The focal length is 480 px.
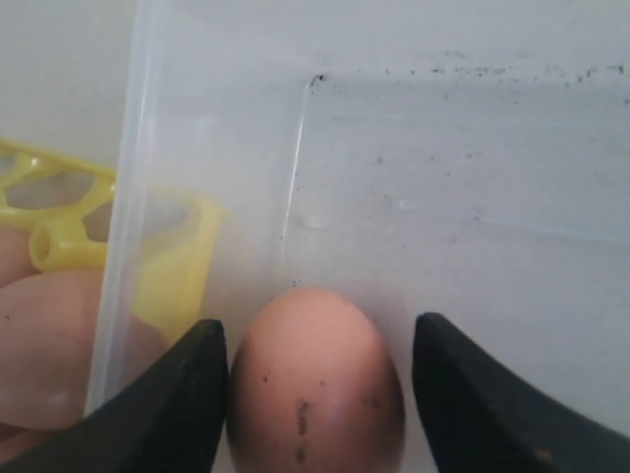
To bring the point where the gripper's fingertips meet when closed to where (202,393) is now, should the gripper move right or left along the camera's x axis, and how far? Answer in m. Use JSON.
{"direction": "left", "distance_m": 0.024}

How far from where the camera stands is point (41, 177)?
183 millimetres

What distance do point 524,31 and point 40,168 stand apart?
16.8 centimetres

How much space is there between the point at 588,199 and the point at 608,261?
1.5 centimetres

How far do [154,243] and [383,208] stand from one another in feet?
0.21

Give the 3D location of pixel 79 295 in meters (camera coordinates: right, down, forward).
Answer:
(-0.061, 0.020, 0.127)

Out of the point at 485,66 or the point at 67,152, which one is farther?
the point at 67,152

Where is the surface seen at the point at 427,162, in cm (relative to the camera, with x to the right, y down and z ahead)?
(3.2, -1.5, 13.6)

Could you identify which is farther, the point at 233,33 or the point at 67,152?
the point at 67,152

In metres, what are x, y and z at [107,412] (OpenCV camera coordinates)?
(-0.033, 0.031, 0.078)

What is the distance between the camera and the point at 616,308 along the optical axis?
11.3 cm

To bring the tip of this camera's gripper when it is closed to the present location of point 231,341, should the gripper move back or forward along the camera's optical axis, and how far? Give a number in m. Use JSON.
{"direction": "forward", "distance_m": 0.034}

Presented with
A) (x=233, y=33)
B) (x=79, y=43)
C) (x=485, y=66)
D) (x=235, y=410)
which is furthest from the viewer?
(x=79, y=43)

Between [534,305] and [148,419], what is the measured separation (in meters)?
0.09

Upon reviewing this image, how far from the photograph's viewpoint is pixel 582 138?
117 millimetres

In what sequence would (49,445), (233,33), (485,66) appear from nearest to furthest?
(49,445)
(485,66)
(233,33)

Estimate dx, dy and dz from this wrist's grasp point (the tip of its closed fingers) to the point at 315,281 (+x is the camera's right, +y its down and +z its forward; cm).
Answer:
(-0.1, -1.3, 3.3)

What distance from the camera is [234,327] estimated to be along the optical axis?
0.16m

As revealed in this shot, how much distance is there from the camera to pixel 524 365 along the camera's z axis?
0.12 m

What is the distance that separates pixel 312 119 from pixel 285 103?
1.2 centimetres

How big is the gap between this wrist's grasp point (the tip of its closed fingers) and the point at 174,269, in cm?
4.5

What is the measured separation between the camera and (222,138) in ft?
0.57

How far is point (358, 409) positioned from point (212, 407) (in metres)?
0.03

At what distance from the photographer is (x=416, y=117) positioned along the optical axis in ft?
0.45

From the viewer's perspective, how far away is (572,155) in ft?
0.39

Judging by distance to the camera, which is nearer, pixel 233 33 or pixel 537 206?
pixel 537 206

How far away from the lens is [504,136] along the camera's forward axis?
4.96 inches
